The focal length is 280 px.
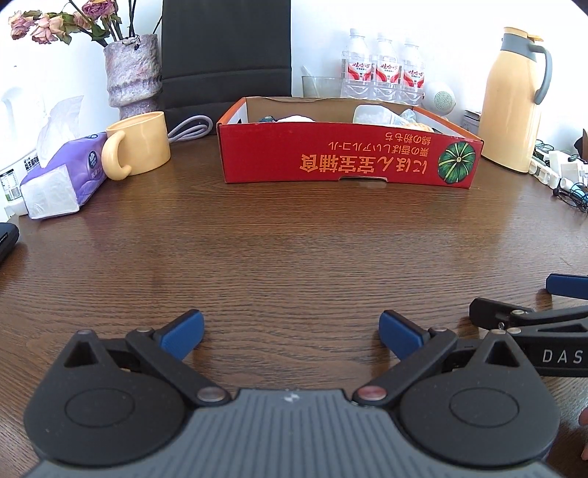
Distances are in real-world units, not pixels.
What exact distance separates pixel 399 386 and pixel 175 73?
0.574 metres

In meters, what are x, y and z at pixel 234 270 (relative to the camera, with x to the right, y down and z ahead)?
(-0.042, 0.017, 0.194)

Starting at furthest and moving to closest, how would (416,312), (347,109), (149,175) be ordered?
(347,109), (149,175), (416,312)

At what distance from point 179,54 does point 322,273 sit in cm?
49.5

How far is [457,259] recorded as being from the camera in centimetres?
20.4

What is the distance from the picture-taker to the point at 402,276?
0.189 metres

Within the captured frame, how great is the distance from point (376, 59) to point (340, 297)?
1.765ft

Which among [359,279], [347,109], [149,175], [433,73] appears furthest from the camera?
[433,73]

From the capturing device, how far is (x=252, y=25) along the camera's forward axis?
37.2 centimetres

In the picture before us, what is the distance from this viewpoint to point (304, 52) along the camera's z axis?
1.621 ft

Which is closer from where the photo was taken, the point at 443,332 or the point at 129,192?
the point at 443,332

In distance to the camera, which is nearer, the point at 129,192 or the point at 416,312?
the point at 416,312

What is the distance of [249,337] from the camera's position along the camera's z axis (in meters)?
0.150

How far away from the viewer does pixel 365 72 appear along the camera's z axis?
474 millimetres

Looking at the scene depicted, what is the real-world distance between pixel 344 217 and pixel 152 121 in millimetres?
296

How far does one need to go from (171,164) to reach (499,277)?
430 millimetres

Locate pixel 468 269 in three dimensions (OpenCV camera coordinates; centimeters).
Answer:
(14.5, 1.9, 19.3)

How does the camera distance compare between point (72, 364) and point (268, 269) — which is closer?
point (72, 364)

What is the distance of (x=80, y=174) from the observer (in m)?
0.261

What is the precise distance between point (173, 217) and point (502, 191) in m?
0.454

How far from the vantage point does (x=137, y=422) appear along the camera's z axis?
0.141 feet

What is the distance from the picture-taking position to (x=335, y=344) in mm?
147

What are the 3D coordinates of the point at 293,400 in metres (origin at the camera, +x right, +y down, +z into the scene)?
(0.000, 0.036, 0.057)
